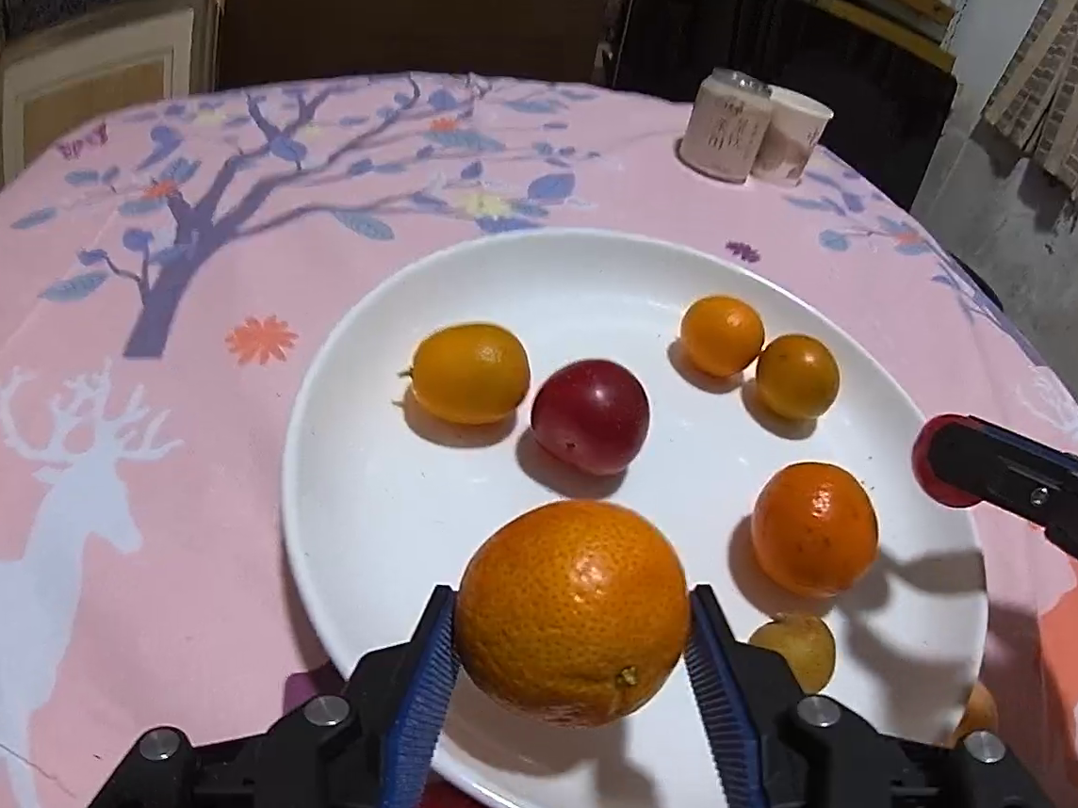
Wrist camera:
If you stretched a string from the white oval plate near 393,498 straight to the yellow speckled fruit near 571,613, how long would it be? In mm, please. Roughly is fine. Answer in a sentence.
=> The Euclidean distance from the white oval plate near 393,498 to the yellow speckled fruit near 571,613 measures 101 millimetres.
gripper aperture needed for the yellow speckled fruit near 571,613? In mm, please. Roughly is fine. Tell me briefly.
=> The yellow speckled fruit near 571,613 measures 43 millimetres across.
To pick up the dark round fruit near 592,405, how wide is it across? In mm, please. Roughly is fine. Answer in a sentence.
=> For the dark round fruit near 592,405, the width is 37 millimetres.
From this vantage point, how far off is the white oval plate? In mm, please. Roughly is fine. Answer in a sentence.
=> The z-distance from the camera to the white oval plate is 177 millimetres.
